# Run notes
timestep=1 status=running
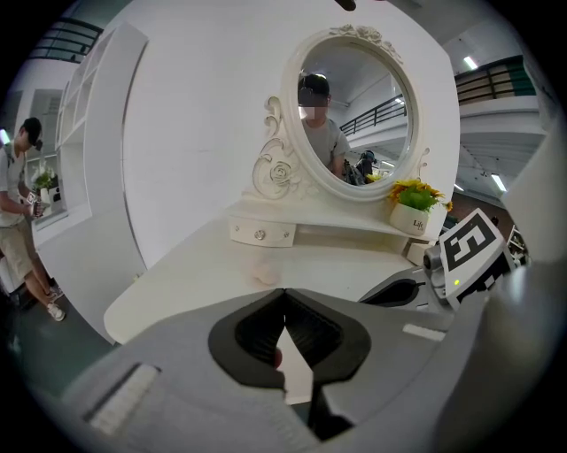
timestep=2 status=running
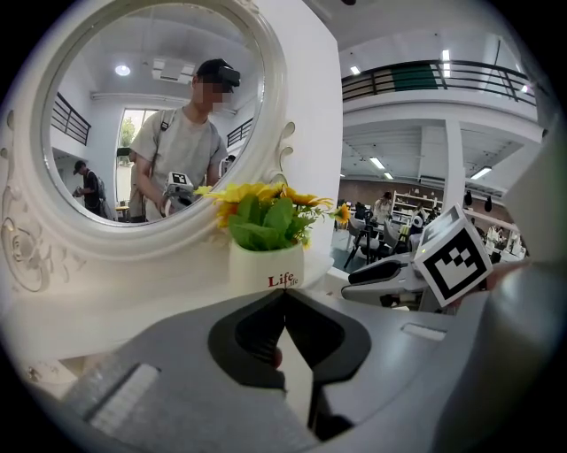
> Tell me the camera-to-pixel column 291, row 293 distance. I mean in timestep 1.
3.8 inches.
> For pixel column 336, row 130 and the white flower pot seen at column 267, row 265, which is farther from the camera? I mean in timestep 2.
Pixel column 336, row 130.
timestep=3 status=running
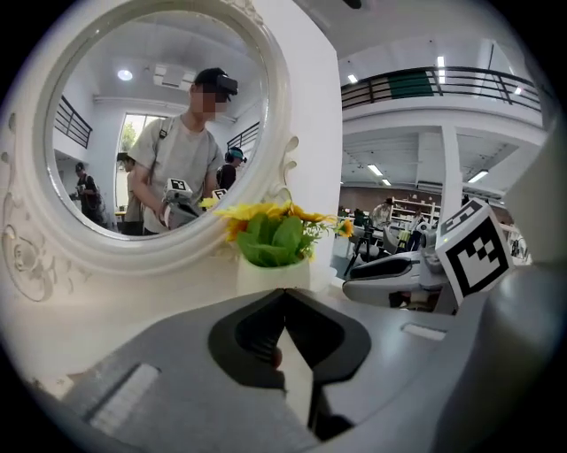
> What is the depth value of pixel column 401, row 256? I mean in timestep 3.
6.1 inches.
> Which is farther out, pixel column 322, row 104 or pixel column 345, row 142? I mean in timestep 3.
Pixel column 345, row 142.
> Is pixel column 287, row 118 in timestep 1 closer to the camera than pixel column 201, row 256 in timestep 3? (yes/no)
No.
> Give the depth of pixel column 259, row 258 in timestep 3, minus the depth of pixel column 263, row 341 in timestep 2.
4.2 inches.
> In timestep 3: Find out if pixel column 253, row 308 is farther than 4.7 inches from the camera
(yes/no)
No.
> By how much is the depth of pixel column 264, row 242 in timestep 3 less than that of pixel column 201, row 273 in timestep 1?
1.9 inches.
